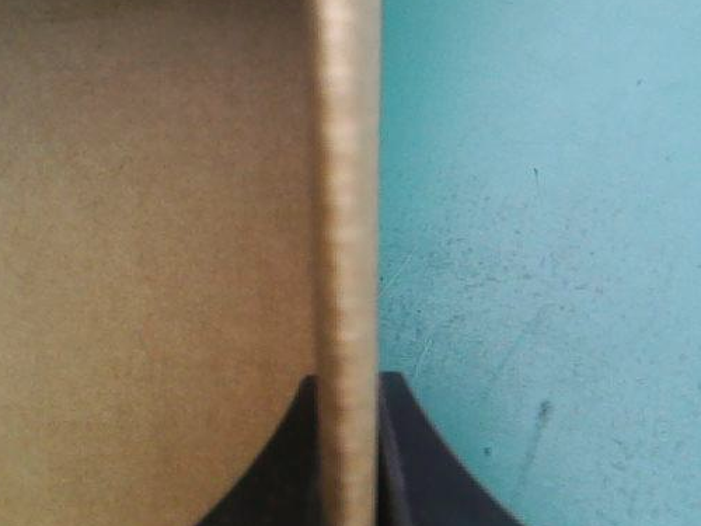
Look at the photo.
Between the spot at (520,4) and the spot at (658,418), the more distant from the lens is the spot at (520,4).
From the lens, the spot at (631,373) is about three hundred eighty-three millimetres away.
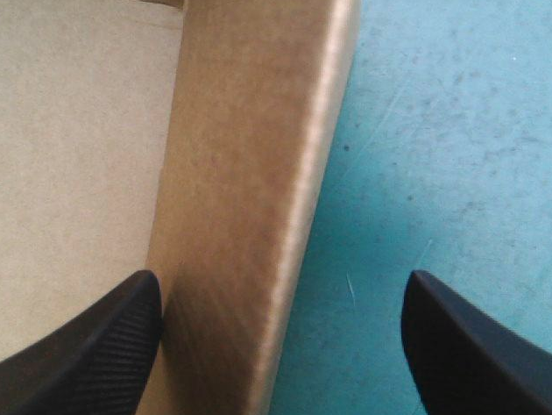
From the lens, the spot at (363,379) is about one hundred eighty-two millimetres away.
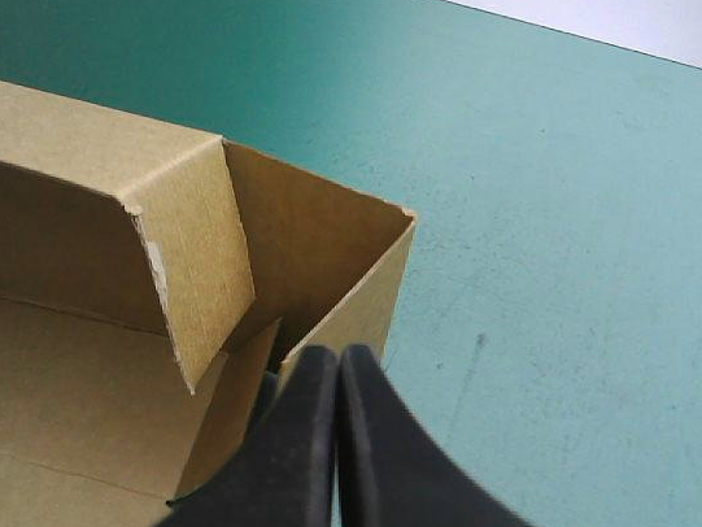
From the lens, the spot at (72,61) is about five hundred sixty-five millimetres away.
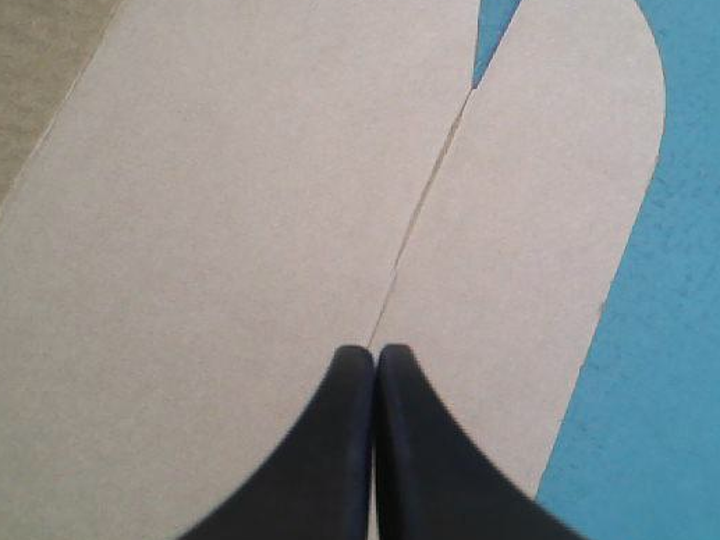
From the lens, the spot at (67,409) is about three hundred twenty-four millimetres away.
